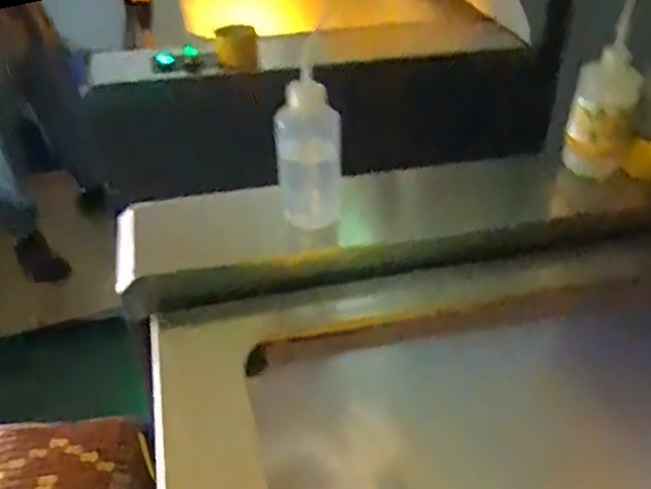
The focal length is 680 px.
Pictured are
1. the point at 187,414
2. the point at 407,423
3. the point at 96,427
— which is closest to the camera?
the point at 187,414

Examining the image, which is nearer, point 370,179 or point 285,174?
point 285,174

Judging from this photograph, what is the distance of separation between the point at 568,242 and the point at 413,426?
0.33m

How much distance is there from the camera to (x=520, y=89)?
1.33 m

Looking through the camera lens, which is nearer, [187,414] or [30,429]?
[187,414]

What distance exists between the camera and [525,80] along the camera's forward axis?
131.6cm

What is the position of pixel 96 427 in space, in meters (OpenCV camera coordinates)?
(-0.392, 0.313, 1.164)

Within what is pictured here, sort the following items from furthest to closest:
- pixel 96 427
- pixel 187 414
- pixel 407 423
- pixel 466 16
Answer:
pixel 466 16, pixel 96 427, pixel 407 423, pixel 187 414

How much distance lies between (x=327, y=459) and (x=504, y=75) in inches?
31.15

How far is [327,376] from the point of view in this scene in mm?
845

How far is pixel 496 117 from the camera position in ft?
4.31

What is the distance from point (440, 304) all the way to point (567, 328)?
194 millimetres

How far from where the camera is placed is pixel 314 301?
802mm

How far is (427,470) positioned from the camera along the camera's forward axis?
908 mm

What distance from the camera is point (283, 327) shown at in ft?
2.60

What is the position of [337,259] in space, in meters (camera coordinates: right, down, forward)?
(0.014, 0.018, 0.809)

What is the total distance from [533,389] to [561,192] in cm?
26.5

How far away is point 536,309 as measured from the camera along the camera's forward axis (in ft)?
2.91

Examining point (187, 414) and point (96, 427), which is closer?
point (187, 414)

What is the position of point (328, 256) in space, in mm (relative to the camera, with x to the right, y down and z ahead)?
(3, 14, 808)

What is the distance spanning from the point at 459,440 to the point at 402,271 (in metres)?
0.25

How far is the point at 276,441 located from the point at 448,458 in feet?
0.76

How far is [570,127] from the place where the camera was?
2.981ft
